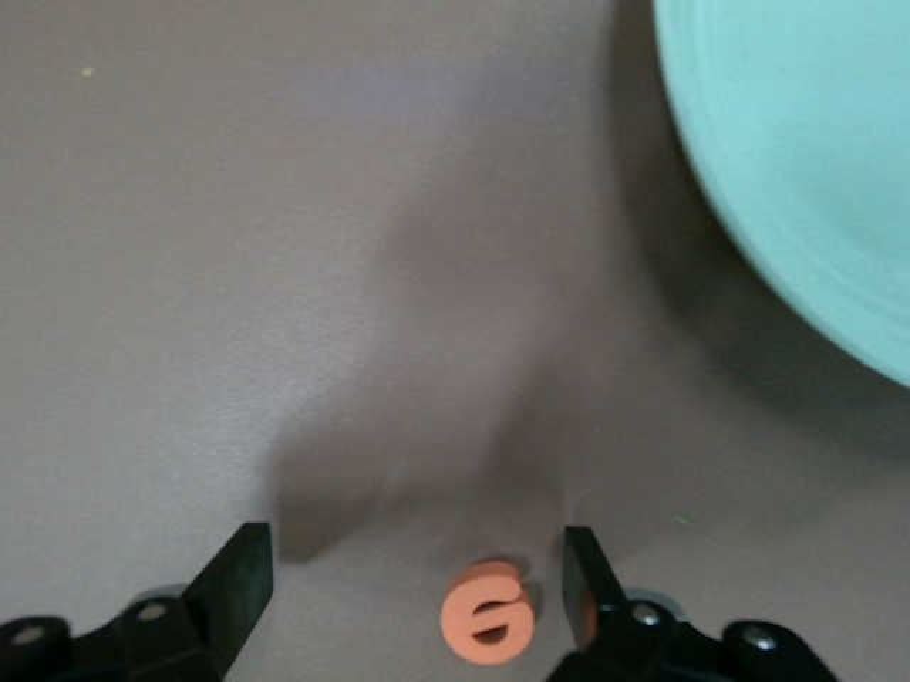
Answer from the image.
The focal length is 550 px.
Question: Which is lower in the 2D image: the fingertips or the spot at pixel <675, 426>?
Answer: the fingertips

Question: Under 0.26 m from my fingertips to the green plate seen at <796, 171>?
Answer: yes

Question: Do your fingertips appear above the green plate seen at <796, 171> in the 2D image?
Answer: no

